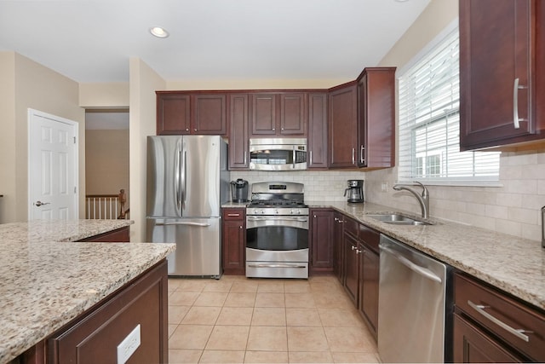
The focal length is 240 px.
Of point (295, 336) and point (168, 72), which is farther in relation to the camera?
point (168, 72)

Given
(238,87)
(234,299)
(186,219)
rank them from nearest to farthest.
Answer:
1. (234,299)
2. (186,219)
3. (238,87)

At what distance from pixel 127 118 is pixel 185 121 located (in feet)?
10.7

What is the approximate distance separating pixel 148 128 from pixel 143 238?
1.40 meters

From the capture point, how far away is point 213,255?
118 inches

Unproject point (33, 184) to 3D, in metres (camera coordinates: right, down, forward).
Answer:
(-3.02, 0.03, 3.06)

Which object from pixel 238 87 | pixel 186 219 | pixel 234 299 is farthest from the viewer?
pixel 238 87

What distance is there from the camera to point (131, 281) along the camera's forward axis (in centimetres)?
89

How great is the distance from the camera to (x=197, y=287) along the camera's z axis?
2797mm

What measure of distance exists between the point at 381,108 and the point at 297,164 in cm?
121

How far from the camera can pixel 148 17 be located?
7.22 feet

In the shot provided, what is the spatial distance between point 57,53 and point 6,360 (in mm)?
3673

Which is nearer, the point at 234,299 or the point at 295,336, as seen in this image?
the point at 295,336

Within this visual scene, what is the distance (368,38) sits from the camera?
8.32 feet

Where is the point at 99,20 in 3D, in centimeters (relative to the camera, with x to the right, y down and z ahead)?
(-161, -150, 226)

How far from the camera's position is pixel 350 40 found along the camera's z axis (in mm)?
2562

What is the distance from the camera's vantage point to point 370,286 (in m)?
1.84

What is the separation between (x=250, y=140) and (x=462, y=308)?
2.82m

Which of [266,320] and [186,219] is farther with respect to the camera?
[186,219]

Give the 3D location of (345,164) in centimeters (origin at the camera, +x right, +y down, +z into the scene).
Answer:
(91, -22, 303)

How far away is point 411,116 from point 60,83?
4.55 metres

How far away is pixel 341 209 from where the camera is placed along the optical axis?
8.87ft

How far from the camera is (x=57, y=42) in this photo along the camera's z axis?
8.61 feet
